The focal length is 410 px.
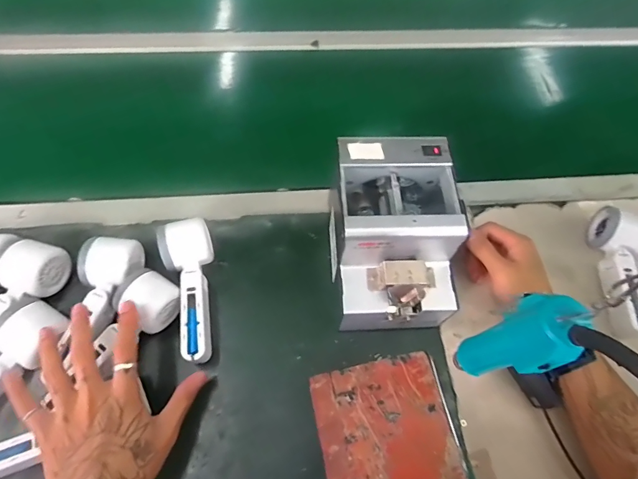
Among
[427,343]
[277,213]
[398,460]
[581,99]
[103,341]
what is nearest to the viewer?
[398,460]

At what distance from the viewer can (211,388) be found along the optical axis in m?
0.470

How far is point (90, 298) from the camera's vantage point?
0.463 meters

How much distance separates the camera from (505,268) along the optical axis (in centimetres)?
45.7

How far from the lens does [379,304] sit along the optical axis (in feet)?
1.420

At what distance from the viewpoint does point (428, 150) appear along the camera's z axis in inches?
17.10

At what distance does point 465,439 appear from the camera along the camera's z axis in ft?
1.463

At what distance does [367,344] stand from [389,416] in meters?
0.090

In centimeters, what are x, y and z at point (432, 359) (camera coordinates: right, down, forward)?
(13.3, 14.0, 47.7)

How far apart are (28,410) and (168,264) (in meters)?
0.183

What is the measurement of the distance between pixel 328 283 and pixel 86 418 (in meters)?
0.285

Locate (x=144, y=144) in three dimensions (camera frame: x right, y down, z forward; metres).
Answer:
(-0.371, -0.203, 0.883)

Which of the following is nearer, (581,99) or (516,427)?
(516,427)

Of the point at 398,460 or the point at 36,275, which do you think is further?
the point at 36,275

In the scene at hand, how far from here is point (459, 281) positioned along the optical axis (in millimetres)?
523

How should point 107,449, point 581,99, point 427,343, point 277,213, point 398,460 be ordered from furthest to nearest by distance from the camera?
point 581,99 → point 277,213 → point 427,343 → point 398,460 → point 107,449

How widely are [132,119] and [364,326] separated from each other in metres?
0.666

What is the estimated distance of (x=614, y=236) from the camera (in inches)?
20.46

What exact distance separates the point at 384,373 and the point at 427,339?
87 mm

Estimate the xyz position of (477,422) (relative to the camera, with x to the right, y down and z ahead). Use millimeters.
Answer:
(175, 202, 453)

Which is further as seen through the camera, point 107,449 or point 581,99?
point 581,99

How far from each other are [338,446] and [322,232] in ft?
0.831

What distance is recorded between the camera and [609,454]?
0.395 metres
